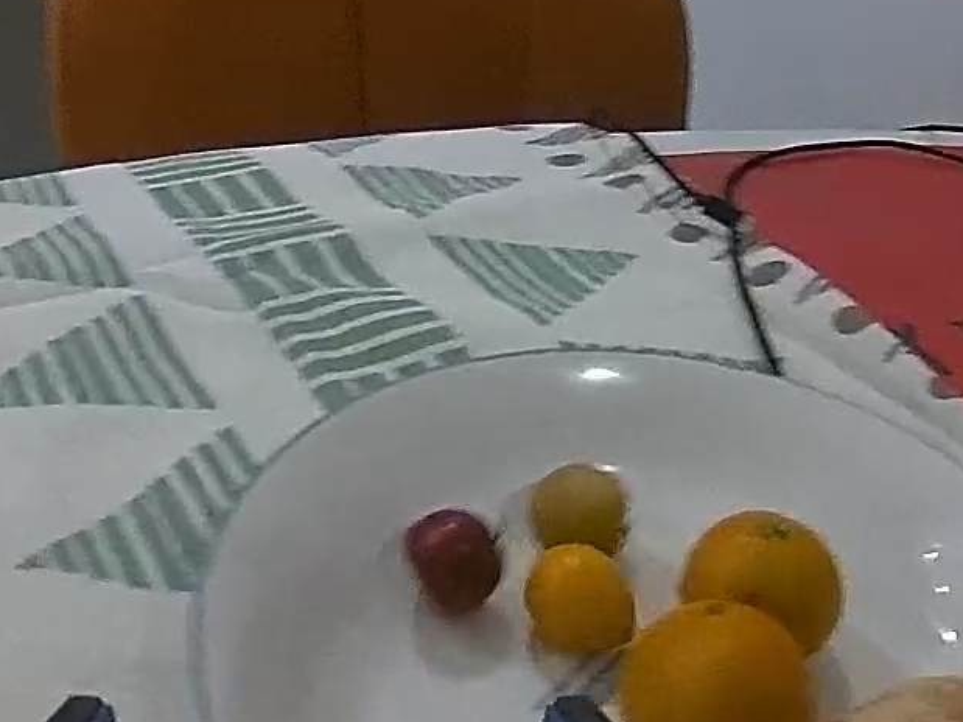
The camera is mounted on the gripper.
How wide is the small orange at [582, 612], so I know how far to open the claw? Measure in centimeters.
2.3 cm

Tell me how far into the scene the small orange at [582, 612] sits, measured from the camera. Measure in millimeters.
251 mm

